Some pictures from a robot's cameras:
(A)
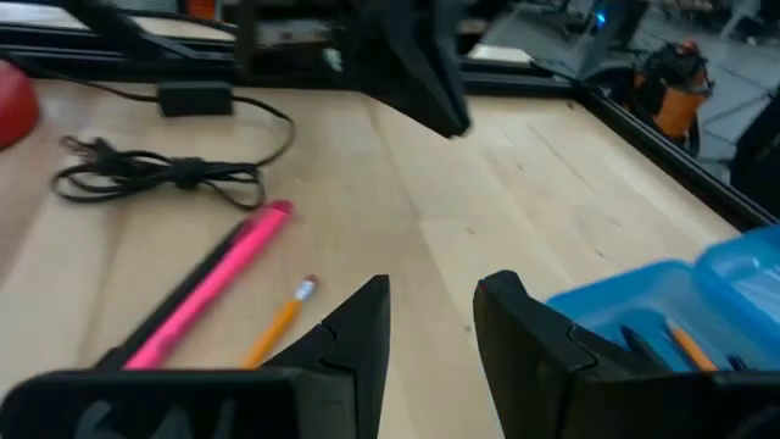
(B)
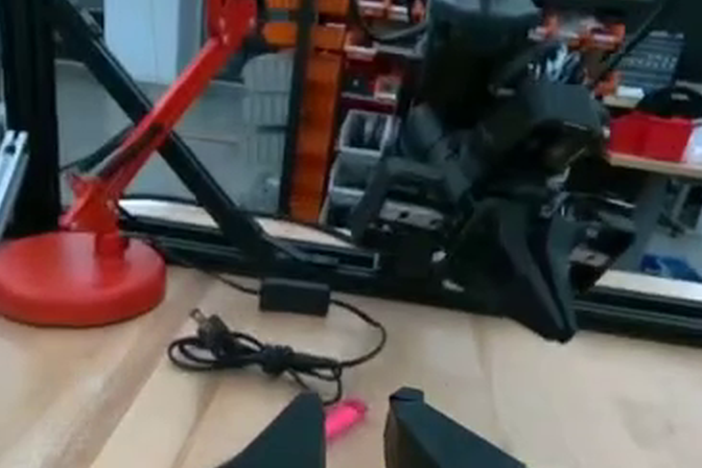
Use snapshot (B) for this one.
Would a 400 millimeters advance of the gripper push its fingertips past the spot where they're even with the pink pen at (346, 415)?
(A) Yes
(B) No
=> A
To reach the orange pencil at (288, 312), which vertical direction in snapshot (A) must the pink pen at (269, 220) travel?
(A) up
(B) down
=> B
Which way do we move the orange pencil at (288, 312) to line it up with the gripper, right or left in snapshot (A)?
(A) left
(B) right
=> B
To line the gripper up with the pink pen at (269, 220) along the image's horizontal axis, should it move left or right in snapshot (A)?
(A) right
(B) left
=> B
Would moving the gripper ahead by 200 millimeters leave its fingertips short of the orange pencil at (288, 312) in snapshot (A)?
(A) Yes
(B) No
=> B
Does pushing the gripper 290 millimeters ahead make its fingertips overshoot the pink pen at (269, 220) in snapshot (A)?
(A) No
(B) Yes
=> B
